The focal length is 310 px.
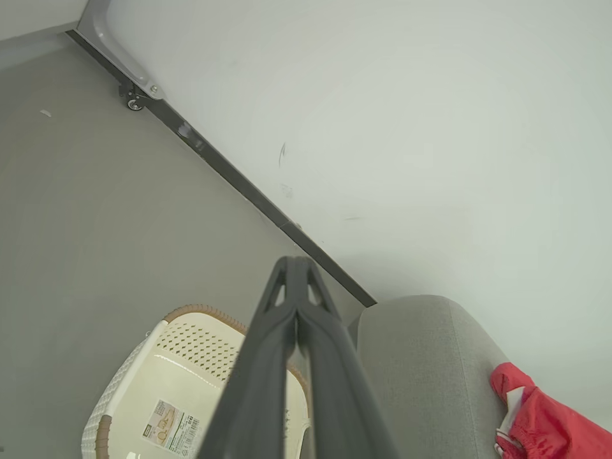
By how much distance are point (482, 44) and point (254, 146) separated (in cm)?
53.9

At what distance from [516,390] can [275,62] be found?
0.81 m

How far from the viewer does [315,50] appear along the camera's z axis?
661mm

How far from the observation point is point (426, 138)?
0.73 metres

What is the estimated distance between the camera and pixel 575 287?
889mm

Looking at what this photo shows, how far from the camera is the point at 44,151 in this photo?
0.54 metres

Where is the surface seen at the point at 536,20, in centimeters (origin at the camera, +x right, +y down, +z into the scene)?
(42.3, -38.5, 56.4)

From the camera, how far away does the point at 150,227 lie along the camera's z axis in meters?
0.64

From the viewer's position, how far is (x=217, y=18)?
650 millimetres

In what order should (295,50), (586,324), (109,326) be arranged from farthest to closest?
(586,324)
(295,50)
(109,326)

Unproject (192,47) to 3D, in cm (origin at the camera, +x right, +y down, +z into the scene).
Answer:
(-24.9, -40.2, 68.9)

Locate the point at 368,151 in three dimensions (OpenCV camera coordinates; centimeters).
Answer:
(15.4, -19.1, 77.4)

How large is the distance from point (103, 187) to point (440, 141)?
72.7 cm

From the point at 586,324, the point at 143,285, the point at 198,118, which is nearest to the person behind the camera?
the point at 143,285

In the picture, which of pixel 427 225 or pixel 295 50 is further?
pixel 427 225

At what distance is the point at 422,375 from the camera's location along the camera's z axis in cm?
60.2

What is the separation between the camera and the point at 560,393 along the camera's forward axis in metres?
1.21

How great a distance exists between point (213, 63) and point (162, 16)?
13.4 cm

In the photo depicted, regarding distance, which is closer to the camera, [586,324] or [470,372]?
[470,372]

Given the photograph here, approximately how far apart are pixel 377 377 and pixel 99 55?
0.95m

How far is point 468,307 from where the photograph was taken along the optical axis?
1.02m

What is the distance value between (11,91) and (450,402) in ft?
3.21

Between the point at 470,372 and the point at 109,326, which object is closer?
the point at 109,326
